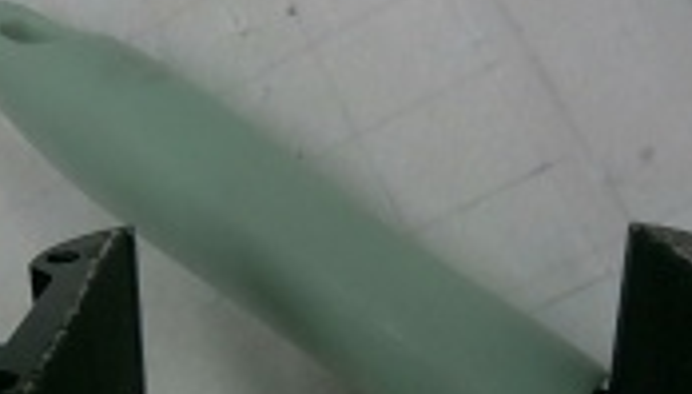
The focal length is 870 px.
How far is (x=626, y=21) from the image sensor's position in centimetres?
14.2

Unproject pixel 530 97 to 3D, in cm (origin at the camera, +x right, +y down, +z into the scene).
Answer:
(2.9, -1.6, 14.1)

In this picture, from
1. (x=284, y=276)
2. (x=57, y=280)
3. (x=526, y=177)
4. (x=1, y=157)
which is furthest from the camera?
(x=1, y=157)

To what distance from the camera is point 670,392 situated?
84 mm

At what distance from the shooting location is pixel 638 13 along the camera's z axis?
0.466ft

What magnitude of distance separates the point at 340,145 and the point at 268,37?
0.03m

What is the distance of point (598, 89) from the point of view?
13.9 centimetres

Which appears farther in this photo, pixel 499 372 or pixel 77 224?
pixel 77 224

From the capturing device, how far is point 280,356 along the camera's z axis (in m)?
0.14

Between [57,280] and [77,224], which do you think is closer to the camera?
[57,280]

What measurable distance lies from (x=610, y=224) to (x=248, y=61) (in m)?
0.07

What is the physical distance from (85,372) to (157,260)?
0.221 feet

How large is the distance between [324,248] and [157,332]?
0.05 m

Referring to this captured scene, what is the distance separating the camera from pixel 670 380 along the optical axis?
0.08 meters

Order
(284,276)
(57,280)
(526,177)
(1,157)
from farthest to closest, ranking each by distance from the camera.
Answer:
(1,157) → (526,177) → (284,276) → (57,280)

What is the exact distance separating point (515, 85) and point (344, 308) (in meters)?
0.05

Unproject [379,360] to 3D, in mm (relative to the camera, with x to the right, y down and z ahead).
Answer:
(4, 21, 108)

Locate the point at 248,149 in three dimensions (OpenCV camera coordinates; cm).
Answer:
(-1.5, -0.7, 13.4)

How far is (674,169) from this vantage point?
0.13 meters

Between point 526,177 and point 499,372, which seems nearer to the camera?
point 499,372

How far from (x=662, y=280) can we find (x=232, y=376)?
0.07 meters

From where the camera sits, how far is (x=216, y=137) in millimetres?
135

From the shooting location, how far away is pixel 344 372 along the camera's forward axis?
0.12 m
